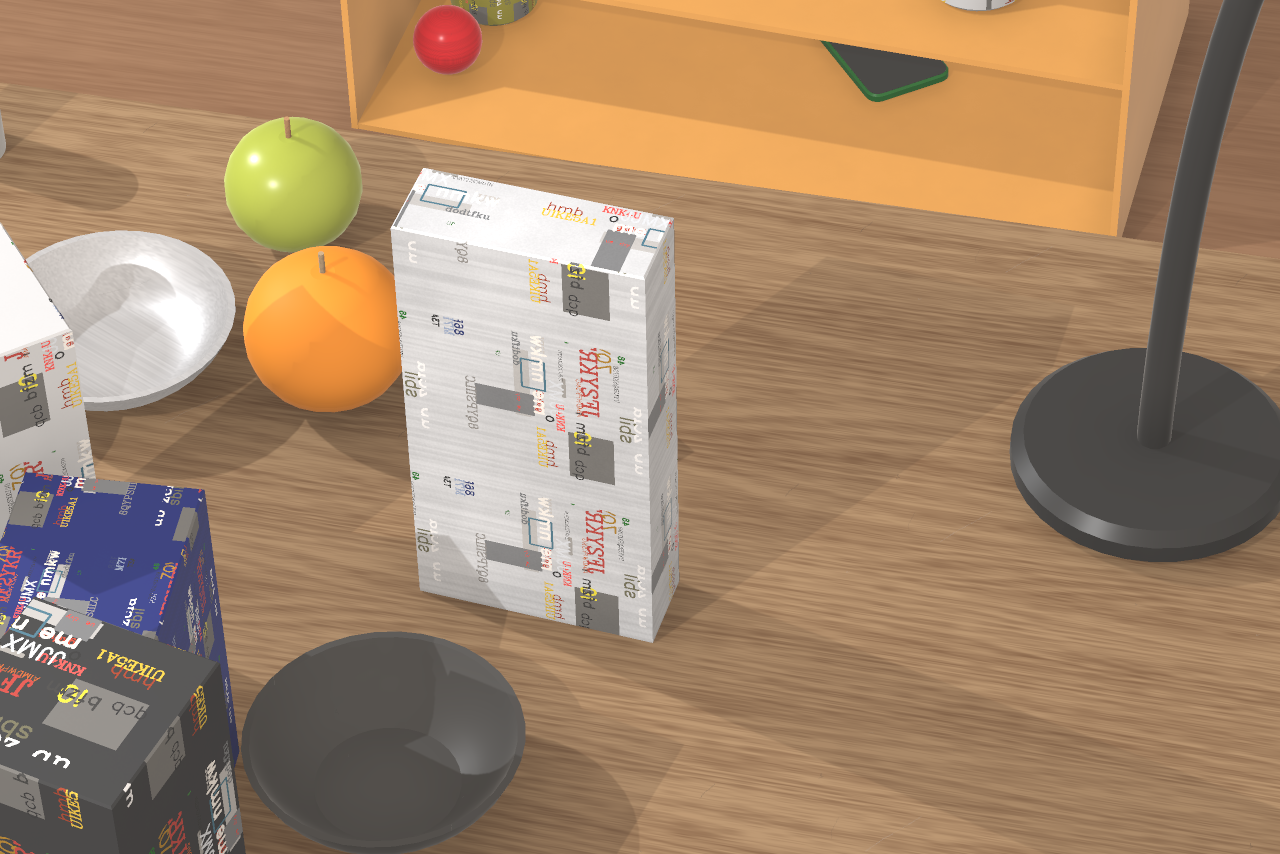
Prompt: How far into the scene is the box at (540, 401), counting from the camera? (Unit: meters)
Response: 1.51 metres

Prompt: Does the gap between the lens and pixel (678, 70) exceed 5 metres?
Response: No

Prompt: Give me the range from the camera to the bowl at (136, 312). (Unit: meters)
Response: 1.72 metres

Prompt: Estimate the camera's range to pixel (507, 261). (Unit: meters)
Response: 1.47 metres

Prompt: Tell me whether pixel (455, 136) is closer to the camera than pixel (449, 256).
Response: No

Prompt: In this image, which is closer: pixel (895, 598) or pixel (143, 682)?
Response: Pixel (143, 682)

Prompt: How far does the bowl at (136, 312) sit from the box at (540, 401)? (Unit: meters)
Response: 0.28 metres

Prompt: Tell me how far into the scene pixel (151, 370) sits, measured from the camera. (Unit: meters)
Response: 1.70 metres

